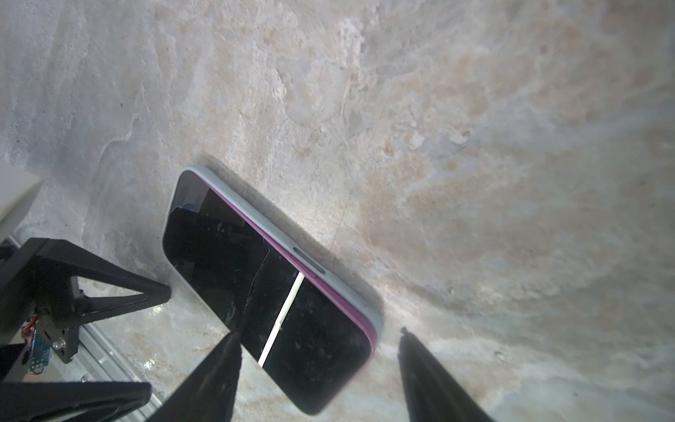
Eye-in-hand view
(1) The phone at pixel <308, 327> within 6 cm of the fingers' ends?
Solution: Yes
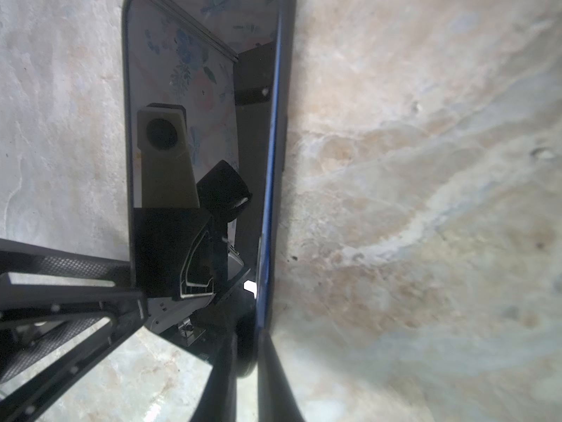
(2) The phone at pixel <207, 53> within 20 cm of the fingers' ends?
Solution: Yes
